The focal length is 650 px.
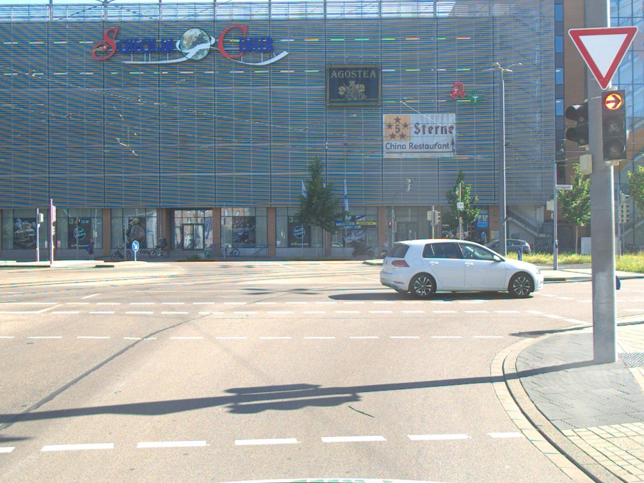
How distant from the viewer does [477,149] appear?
6305 cm

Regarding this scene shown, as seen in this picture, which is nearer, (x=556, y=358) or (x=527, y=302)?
(x=556, y=358)

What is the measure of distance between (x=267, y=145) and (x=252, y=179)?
11.4 feet

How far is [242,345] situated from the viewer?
9186mm

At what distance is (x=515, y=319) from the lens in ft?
40.8

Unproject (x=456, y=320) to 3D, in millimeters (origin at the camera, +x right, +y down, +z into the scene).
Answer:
(2528, 1408, 12262)

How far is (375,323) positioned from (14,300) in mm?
8891

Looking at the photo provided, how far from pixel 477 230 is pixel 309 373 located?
57.7 meters

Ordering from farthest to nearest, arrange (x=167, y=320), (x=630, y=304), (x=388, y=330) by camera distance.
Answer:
(x=630, y=304), (x=167, y=320), (x=388, y=330)

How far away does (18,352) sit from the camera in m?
8.37

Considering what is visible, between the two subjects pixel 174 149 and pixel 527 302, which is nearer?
pixel 527 302

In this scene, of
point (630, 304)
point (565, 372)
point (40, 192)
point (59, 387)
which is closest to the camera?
point (59, 387)

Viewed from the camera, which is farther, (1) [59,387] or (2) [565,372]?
(2) [565,372]

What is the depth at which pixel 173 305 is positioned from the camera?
14.0 metres

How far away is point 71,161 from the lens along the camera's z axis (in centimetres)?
6230

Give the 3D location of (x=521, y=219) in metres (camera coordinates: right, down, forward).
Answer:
(19.71, -2.10, 64.73)

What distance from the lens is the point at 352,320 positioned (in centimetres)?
1200

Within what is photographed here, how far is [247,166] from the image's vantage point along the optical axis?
62527 mm

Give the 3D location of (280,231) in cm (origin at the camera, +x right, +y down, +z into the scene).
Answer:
(-403, -97, 6314)

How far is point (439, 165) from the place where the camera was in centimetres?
6268

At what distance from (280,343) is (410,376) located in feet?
8.47

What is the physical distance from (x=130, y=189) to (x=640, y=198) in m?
43.9

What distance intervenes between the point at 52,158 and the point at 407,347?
198 ft
